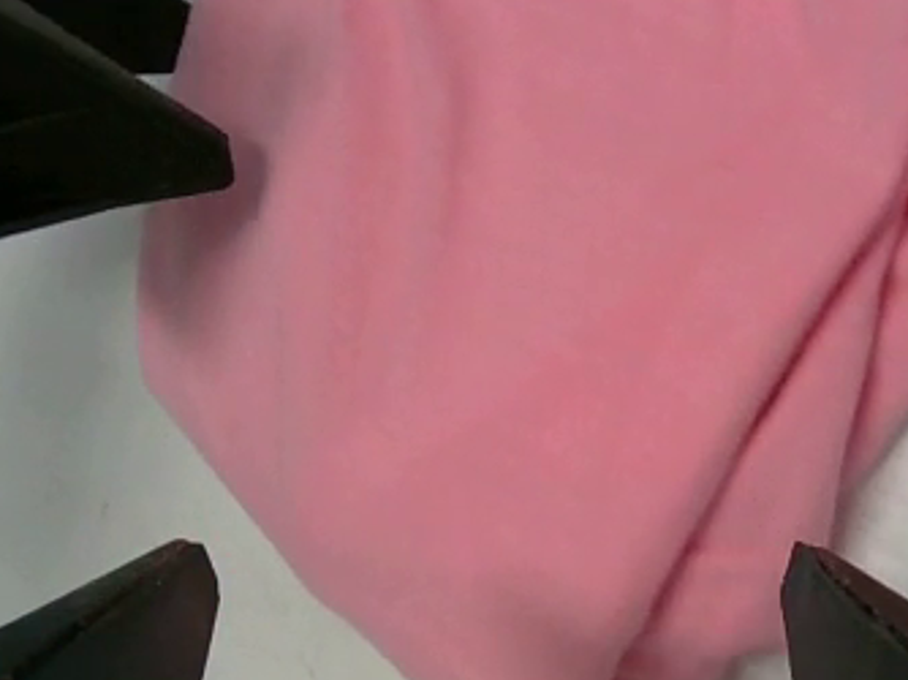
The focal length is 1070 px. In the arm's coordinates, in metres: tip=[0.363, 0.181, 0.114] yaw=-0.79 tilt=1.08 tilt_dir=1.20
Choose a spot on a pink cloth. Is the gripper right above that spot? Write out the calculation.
Pink cloth: at (664, 112)
Spot straight below the gripper: (745, 556)
Gap right in the picture ≈ -0.020 m
Gap up in the picture ≈ 0.094 m
Picture right, in the arm's axes = (cos(yaw), sin(yaw)) = (cos(-0.79), sin(-0.79)) = (0.704, -0.710)
Picture up, in the arm's axes = (-sin(yaw), cos(yaw)) = (0.710, 0.704)
Move = gap right · picture right + gap up · picture up = -0.020 · (0.704, -0.710) + 0.094 · (0.710, 0.704) = (0.053, 0.080) m
Goal = tip + move = (0.363, 0.181) + (0.053, 0.080) = (0.416, 0.261) m
Distance to move = √(0.053² + 0.080²) = 0.096 m
Lined up (within 0.02 m)? 0.096 ≥ 0.02, so no
